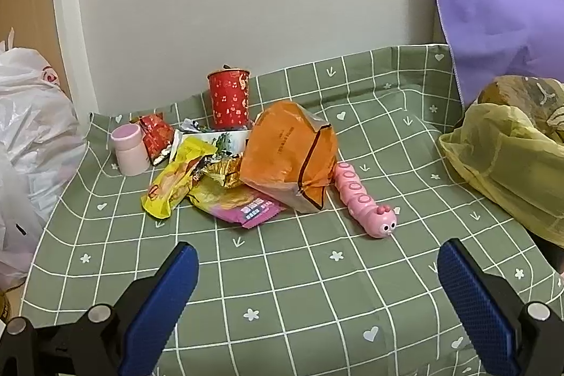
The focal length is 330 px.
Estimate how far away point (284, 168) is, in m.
0.381
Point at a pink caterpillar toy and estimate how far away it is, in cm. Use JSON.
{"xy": [367, 204], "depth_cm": 37.1}
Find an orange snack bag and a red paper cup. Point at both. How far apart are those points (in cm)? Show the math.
Orange snack bag: at (291, 152), depth: about 39.2 cm
Red paper cup: at (229, 100), depth: about 46.0 cm
Difference in the image plane: about 12.3 cm
Depth difference = 46.0 - 39.2 = 6.8 cm
Distance = sqrt(difference in the image plane^2 + depth difference^2) = sqrt(12.3^2 + 6.8^2) = 14.1 cm
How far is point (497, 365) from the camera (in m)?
0.060
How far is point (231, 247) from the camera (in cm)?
34.5
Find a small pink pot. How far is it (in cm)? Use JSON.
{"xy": [130, 150], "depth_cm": 42.9}
